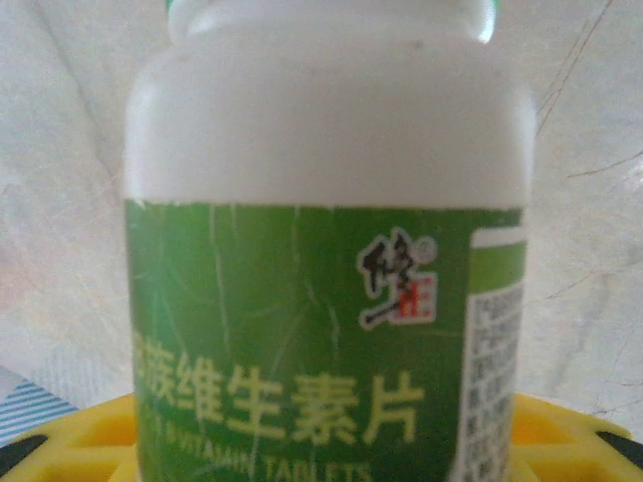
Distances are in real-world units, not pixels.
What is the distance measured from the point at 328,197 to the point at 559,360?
5.27 inches

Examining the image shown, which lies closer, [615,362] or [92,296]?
[615,362]

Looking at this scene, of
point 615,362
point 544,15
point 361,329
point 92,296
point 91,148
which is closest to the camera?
point 361,329

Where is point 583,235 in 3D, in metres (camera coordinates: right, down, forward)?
(0.072, -0.002, 0.106)

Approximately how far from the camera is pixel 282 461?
4.7cm

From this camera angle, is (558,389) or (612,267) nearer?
(612,267)

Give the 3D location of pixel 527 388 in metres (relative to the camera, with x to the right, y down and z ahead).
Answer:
(0.084, 0.058, 0.154)

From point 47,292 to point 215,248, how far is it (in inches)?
10.73

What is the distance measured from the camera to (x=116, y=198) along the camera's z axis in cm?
16.7

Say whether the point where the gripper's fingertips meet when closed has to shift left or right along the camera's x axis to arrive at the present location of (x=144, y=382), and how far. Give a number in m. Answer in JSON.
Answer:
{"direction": "left", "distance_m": 0.025}

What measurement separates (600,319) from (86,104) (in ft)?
0.608

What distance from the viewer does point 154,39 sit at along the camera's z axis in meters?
0.113

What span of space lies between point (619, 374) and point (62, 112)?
0.219 metres

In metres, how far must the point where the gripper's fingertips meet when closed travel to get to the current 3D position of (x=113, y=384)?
0.319

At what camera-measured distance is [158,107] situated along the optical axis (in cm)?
5.2

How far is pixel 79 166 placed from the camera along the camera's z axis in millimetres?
162

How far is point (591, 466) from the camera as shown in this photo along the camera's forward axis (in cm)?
5.6

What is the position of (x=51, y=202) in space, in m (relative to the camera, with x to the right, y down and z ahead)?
(-0.126, -0.019, 0.187)

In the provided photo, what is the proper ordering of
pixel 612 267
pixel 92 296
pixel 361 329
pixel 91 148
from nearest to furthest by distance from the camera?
pixel 361 329 < pixel 612 267 < pixel 91 148 < pixel 92 296

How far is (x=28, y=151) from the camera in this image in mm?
167

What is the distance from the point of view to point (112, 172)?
6.19 inches

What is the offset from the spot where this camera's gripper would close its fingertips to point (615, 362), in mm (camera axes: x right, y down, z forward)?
(99, 5, 38)

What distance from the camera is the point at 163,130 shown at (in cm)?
5.1

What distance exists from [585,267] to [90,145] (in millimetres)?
174

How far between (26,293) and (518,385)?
1.016 ft

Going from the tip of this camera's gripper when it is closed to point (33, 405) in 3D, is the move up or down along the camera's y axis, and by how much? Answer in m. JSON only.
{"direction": "down", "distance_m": 0.170}

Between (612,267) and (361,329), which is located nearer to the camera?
(361,329)
